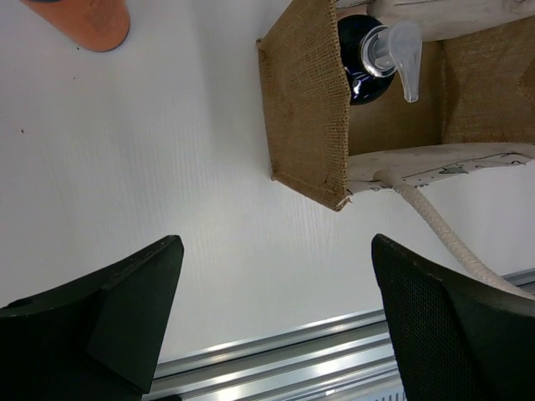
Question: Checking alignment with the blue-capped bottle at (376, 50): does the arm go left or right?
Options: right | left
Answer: right

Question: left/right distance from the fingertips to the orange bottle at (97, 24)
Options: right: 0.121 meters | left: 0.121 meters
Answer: left: 0.121 meters

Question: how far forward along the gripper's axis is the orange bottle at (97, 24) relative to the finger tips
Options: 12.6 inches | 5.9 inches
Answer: 5.9 inches

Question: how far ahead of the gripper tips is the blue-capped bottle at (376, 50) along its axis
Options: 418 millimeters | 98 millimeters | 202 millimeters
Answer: 98 millimeters

